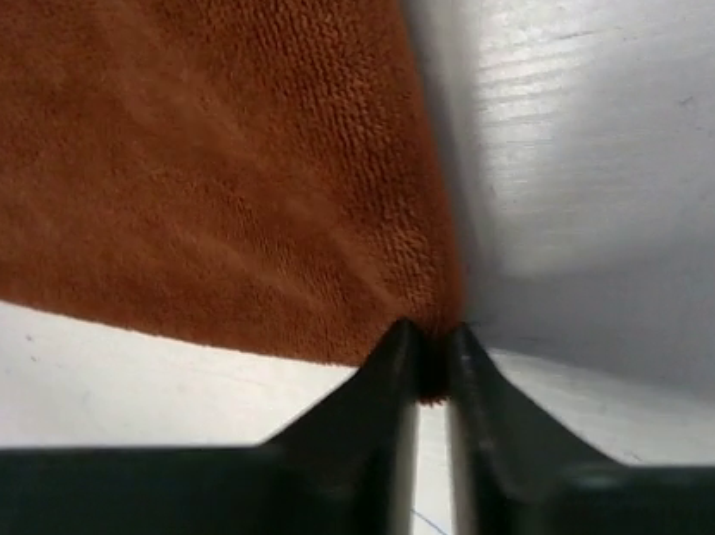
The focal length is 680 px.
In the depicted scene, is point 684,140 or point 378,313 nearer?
point 684,140

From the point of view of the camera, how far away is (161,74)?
142 millimetres

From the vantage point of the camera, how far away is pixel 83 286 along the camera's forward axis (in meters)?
0.21

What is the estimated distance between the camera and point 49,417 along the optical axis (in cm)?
33.8

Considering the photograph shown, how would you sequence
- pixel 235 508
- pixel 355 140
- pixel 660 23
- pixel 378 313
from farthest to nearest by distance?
pixel 378 313 > pixel 355 140 > pixel 660 23 > pixel 235 508

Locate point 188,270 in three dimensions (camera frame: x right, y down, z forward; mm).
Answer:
(-42, 1, 175)

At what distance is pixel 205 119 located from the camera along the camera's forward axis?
0.464 feet

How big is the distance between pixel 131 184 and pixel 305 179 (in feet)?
0.18

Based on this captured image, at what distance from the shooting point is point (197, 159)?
15.2 cm

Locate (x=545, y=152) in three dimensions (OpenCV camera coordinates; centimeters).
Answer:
(3.2, -2.0, 11.4)

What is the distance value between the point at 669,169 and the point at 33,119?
5.95 inches

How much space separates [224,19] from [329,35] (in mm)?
21

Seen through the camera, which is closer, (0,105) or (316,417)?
(316,417)

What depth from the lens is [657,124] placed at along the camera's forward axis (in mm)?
100

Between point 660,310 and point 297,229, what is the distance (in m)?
0.07

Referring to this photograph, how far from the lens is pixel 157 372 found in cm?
24.6

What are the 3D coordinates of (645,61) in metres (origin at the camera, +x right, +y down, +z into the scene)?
(0.043, -0.031, 0.096)

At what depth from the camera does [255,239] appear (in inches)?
6.04

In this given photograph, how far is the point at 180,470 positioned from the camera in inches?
1.54

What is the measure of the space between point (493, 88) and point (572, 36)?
0.02 m

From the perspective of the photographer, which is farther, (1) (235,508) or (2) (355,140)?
(2) (355,140)

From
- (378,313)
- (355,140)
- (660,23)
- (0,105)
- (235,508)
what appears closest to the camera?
(235,508)
